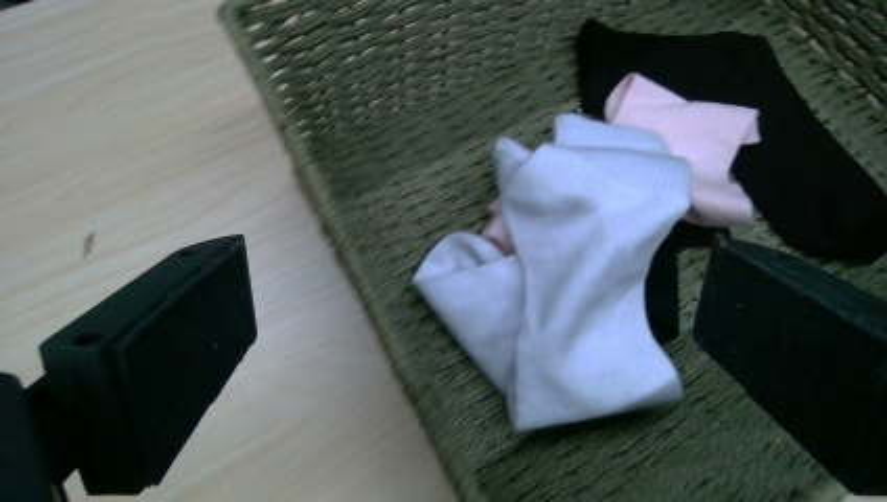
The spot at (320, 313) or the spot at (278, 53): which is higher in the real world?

spot at (278, 53)

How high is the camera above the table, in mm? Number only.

259

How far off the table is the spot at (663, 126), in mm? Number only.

25

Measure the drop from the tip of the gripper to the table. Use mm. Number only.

152

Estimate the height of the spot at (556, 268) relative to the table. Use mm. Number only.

45

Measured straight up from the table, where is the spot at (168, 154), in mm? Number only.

0

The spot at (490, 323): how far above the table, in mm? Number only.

28

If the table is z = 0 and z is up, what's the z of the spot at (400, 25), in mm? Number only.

78

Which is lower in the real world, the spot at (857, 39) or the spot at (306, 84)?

spot at (857, 39)

